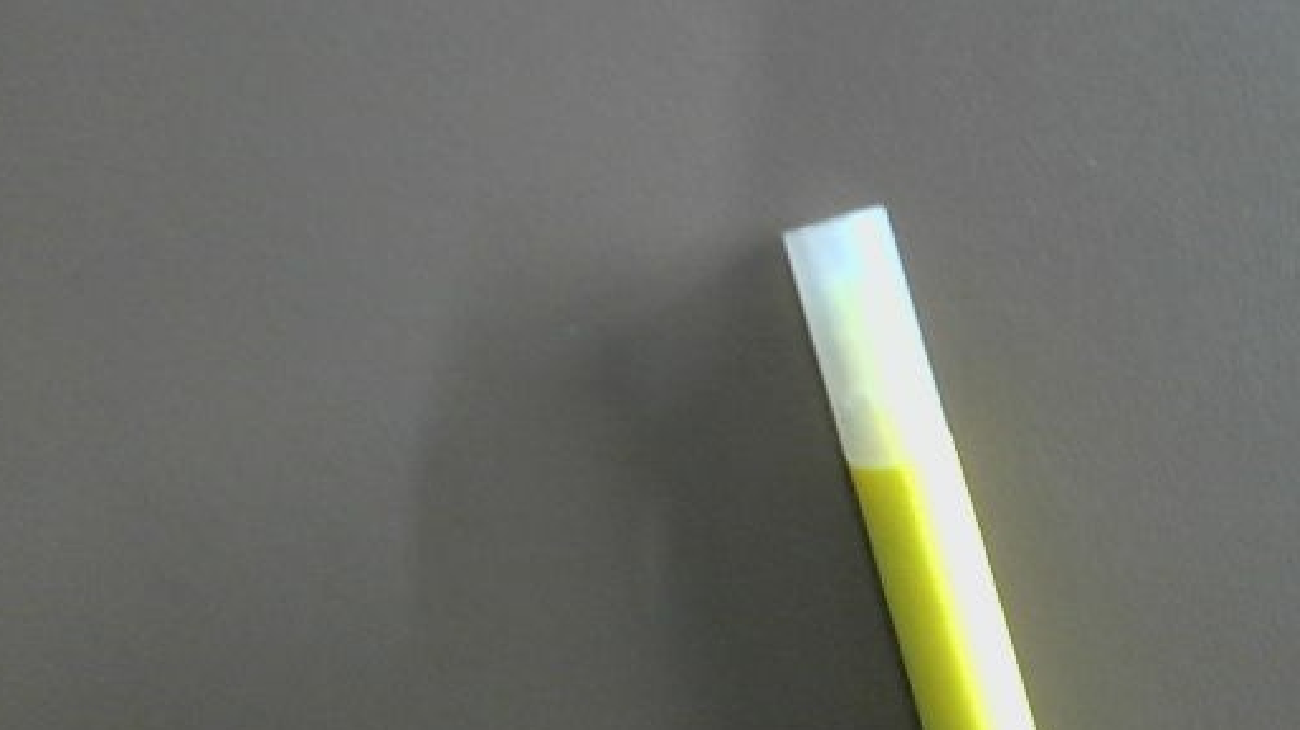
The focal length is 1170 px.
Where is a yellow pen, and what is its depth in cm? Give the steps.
Position in the image: (928, 574)
Endpoints: (866, 544), (973, 513)
Apparent span = sqrt((973 - 866)**2 + (544 - 513)**2) = 111 px
Physical span ~ 1.6 cm
Distance = focal length * physical span / apparent span = 1170 * 1.6 / 111 = 16.9 cm
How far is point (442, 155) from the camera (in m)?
0.176
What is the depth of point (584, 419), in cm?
17.6
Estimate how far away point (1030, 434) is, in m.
0.177
